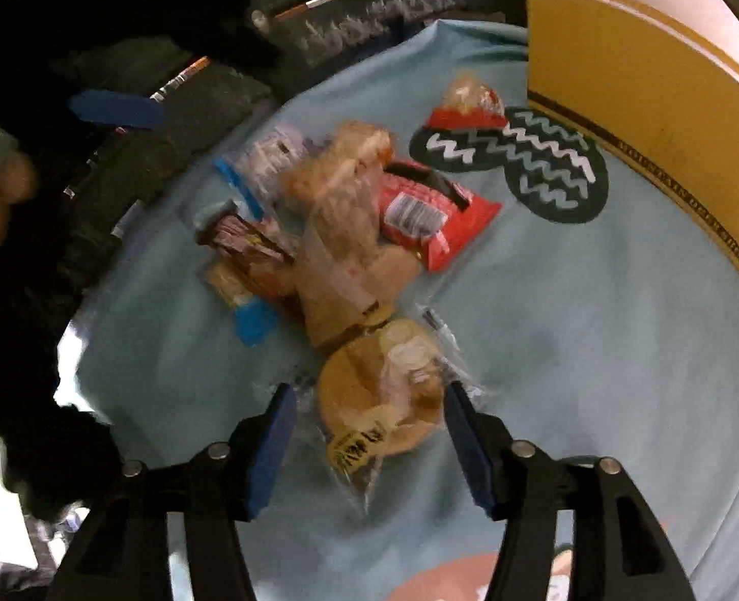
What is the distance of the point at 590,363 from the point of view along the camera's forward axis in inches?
4.77

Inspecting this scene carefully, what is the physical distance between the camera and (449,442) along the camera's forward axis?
0.125 meters

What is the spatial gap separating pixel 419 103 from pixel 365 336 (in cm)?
22.2

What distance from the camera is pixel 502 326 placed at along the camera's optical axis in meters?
0.142

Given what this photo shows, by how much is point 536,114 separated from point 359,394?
25.0 cm

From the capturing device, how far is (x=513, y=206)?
0.170 metres

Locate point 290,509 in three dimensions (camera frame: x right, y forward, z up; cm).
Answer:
(-3.9, 12.5, -10.2)

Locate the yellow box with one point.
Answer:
(655, 105)

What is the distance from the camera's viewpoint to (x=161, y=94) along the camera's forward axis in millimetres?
172

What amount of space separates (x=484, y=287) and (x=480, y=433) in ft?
0.294

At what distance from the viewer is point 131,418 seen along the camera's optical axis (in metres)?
0.168

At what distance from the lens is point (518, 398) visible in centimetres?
12.5

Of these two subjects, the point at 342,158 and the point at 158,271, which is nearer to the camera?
the point at 342,158

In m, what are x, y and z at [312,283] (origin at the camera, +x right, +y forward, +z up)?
(-0.025, 0.137, 0.007)

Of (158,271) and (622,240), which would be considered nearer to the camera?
(622,240)

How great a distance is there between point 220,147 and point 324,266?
17.4 cm

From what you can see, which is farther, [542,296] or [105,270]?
[105,270]

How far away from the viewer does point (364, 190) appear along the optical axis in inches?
6.29

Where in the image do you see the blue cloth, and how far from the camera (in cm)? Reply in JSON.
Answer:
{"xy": [578, 334], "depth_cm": 12.9}

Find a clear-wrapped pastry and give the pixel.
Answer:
[385,395]
